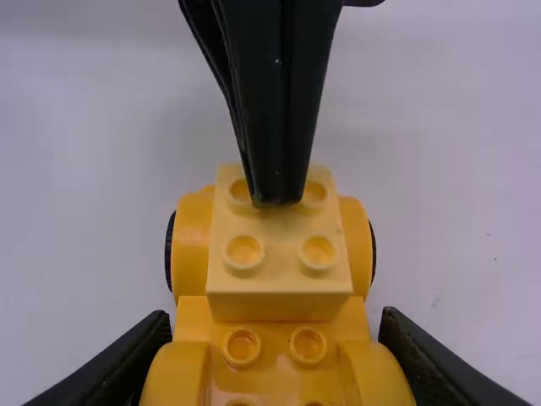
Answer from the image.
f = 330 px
the car seen at (193, 244) camera range - 89 mm.
depth separation the spot at (472, 340) to the spot at (378, 219) - 30 mm.
d(the car seen at (193, 244), the spot at (139, 282)) - 39 mm.
deeper object, the spot at (519, 139) vs the spot at (253, 348) - The spot at (519, 139).
the spot at (310, 120) or the spot at (139, 282) farther away - The spot at (139, 282).
